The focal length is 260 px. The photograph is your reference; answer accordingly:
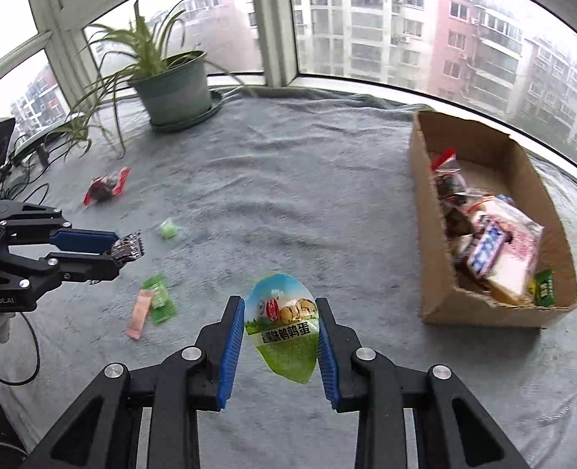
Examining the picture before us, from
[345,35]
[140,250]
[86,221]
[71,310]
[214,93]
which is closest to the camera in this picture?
[140,250]

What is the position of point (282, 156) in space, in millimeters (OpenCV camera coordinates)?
(-7, -100, 322)

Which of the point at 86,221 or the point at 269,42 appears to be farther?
the point at 269,42

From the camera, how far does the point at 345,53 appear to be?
38.8 centimetres

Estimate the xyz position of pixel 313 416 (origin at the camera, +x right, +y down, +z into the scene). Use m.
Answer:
(0.020, 0.128, 0.151)

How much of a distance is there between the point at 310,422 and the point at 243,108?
0.46 metres

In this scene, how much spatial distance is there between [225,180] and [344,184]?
0.463ft

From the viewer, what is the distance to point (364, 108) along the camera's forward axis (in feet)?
1.27

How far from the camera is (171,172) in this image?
0.33 meters

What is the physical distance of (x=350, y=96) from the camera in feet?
1.35

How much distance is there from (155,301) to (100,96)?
388 millimetres

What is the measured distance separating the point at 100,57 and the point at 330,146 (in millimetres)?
822

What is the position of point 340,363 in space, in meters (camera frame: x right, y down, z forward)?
(0.017, 0.040, 0.073)

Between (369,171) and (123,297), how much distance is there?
1.004 feet

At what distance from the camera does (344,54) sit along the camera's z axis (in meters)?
0.39

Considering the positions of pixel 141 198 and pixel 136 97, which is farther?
pixel 136 97

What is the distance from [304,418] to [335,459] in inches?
1.60

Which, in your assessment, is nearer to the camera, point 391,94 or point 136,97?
point 391,94

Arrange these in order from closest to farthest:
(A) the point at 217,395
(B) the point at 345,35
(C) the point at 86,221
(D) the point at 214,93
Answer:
1. (A) the point at 217,395
2. (C) the point at 86,221
3. (B) the point at 345,35
4. (D) the point at 214,93

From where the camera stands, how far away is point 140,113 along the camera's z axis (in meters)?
0.49

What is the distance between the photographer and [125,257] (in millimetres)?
159

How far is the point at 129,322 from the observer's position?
0.20 meters

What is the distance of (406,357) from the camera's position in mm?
170
